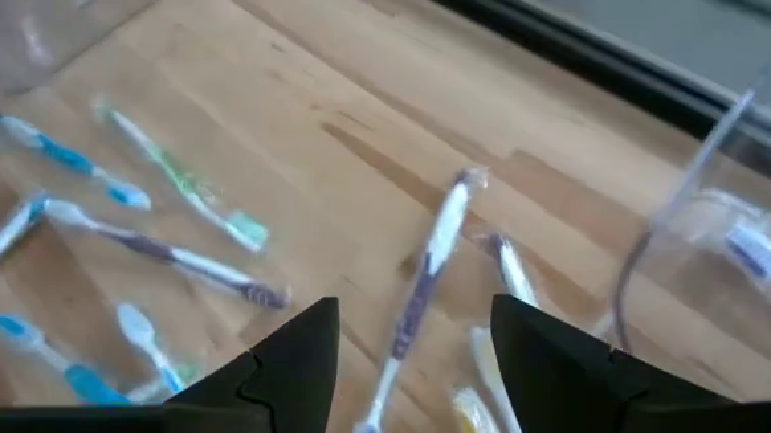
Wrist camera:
- Tell me how to nudge the arm so it's aiming right at the blue brush near (21, 334).
- left: 241 millimetres / down: 98 millimetres
- By how much, and which way, is the purple-handled brush near (62, 211) off to the side of the gripper?
- left: 239 millimetres
- How far in the gripper's pointing direction does the purple-handled brush near (62, 211) lie beyond the fingertips?
- 195 millimetres
- What's the approach distance from the fingertips to the blue brush near (21, 334)?
- 136 millimetres
